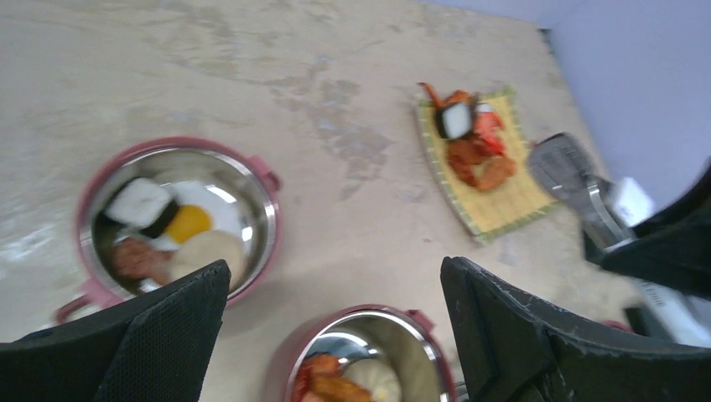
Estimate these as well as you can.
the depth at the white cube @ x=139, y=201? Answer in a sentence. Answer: The white cube @ x=139, y=201 sits about 11.5 inches away.
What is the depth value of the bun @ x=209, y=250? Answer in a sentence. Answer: Its depth is about 11.1 inches.
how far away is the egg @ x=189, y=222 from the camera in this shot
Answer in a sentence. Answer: It's about 12.6 inches away.
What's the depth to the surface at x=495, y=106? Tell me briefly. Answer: About 22.9 inches from the camera.
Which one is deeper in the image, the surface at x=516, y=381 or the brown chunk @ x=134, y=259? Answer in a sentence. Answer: The brown chunk @ x=134, y=259 is the more distant one.
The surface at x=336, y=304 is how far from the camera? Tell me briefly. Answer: Around 14.7 inches.
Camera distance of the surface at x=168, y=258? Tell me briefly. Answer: Roughly 11.9 inches.
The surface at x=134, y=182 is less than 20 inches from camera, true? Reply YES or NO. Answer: YES
